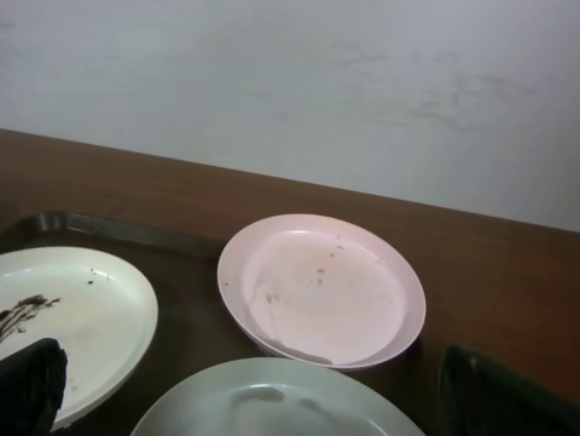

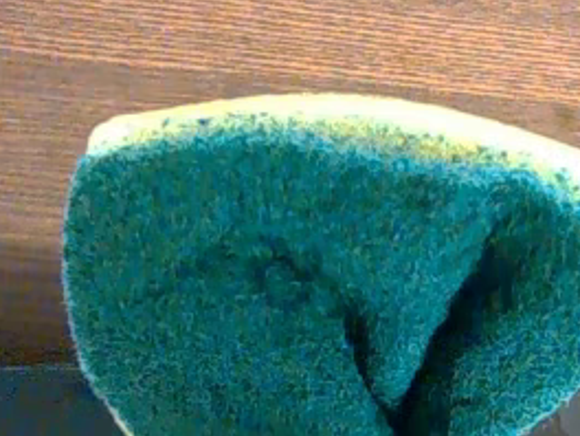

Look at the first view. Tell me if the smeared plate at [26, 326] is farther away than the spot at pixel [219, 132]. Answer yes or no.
No.
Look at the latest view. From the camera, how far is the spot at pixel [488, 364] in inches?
Roughly 3.3 inches.
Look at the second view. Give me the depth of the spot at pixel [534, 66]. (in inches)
Roughly 12.3 inches.
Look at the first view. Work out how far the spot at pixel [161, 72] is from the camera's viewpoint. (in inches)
Roughly 22.7 inches.
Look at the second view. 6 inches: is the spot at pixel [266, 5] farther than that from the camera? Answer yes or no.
Yes.
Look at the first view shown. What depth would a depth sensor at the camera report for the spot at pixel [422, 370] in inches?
Roughly 13.0 inches.
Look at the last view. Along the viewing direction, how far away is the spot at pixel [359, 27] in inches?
Roughly 12.1 inches.
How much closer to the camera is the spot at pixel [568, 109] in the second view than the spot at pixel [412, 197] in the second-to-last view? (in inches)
12.6 inches.
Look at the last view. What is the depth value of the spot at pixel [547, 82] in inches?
Roughly 12.3 inches.
